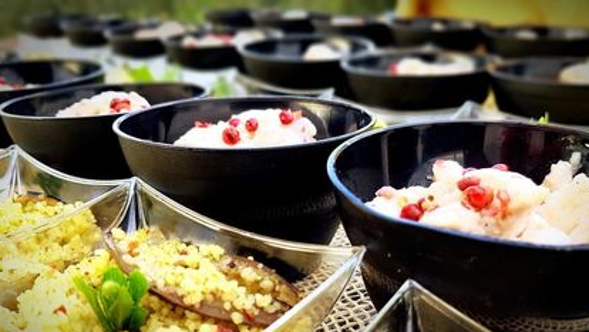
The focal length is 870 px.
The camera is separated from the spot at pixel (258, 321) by 9 inches.
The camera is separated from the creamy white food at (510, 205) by 9 inches.
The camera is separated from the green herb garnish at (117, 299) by 9 inches.
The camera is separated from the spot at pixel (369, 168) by 10 inches.
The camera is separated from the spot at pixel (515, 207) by 9 inches.
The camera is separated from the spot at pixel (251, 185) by 10 inches.
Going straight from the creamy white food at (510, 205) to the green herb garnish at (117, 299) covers 4 inches.
